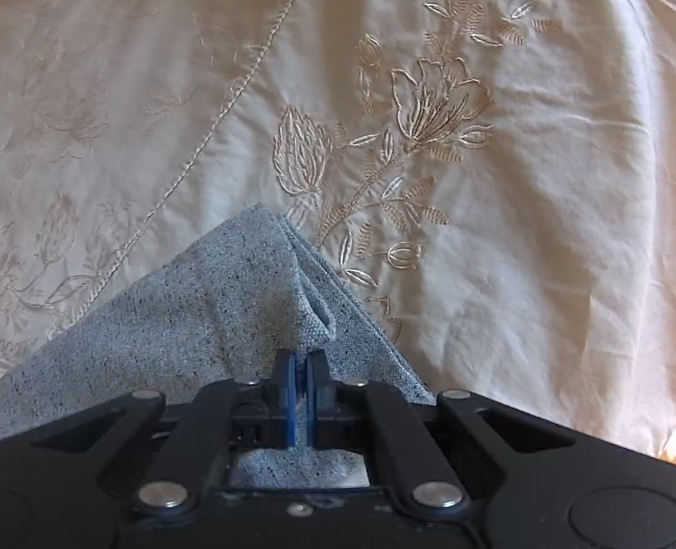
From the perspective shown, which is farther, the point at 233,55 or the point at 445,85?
the point at 233,55

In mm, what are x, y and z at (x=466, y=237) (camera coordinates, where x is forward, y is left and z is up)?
(231, -66, 18)

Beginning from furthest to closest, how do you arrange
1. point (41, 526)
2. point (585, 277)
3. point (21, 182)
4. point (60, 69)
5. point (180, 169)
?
point (60, 69), point (21, 182), point (180, 169), point (585, 277), point (41, 526)

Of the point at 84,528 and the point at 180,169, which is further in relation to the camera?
the point at 180,169

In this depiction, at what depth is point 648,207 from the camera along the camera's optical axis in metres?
0.193

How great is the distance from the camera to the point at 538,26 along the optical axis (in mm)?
212

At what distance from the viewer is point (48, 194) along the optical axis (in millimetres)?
350

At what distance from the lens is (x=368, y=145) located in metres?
0.258

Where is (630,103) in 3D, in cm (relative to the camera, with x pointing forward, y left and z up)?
(19.0, -15.0, 8.3)

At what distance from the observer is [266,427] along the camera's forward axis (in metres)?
0.096

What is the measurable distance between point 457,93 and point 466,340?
0.131 metres

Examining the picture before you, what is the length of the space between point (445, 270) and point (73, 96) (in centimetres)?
39.3

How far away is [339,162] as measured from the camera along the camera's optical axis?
266mm

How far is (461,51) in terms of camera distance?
23.2 centimetres

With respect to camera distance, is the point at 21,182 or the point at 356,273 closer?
the point at 356,273

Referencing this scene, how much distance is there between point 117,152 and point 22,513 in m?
0.351

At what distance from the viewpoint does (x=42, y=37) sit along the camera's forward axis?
18.04 inches

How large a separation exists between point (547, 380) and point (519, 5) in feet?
0.655

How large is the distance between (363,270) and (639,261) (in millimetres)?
146

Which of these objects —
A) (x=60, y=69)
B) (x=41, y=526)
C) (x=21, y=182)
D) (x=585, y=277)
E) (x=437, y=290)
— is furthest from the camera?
(x=60, y=69)

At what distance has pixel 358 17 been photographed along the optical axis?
25.8 cm

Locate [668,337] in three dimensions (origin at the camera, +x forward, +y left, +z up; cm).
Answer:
(21.5, -18.9, -3.9)

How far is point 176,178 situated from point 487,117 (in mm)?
209
